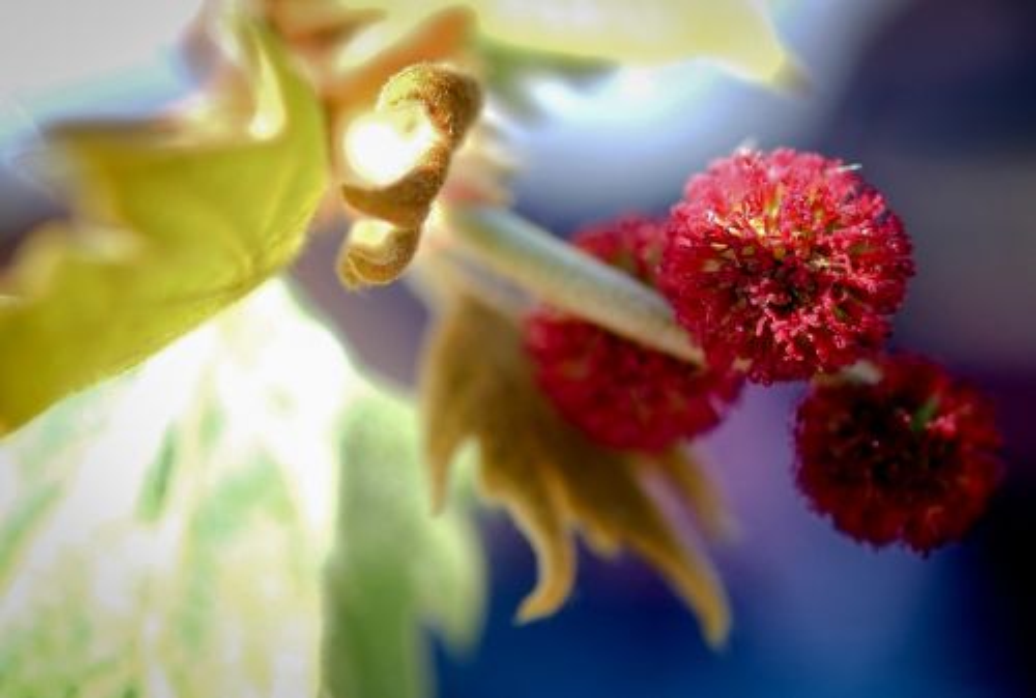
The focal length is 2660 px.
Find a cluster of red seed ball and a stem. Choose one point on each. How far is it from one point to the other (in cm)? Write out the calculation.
Cluster of red seed ball: at (771, 324), depth ≈ 10.4 cm
Stem: at (568, 278), depth ≈ 11.5 cm
Offset across the image ≈ 0.8 cm
Depth offset = 11.5 - 10.4 = 1.1 cm
Total distance = √(offset across the image² + depth offset²) = √(0.8² + 1.1²) = 1.4 cm
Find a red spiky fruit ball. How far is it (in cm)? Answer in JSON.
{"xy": [784, 264], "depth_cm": 10.5}
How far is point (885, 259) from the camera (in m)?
0.10
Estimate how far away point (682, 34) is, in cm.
13.4
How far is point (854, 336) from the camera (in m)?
0.10
